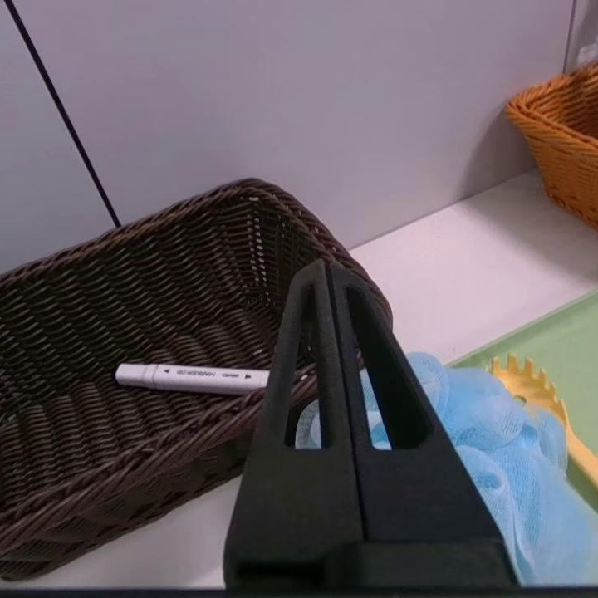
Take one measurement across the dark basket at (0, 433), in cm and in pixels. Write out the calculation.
Actual size: about 19.1 cm
Edge pixels: (20, 267), (146, 524)
Size in the image = sqrt((146 - 20)^2 + (524 - 267)^2) = 286 px
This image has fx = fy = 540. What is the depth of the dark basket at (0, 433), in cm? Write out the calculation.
Depth = focal length * actual size / size in the image = 540 * 19.1 / 286 = 36.1 cm
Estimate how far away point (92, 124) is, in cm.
33.8
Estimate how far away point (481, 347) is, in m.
0.357
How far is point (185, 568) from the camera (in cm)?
30.5
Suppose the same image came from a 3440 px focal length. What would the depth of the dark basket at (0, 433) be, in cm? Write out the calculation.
Depth = focal length * actual size / size in the image = 3440 * 19.1 / 286 = 229.7 cm
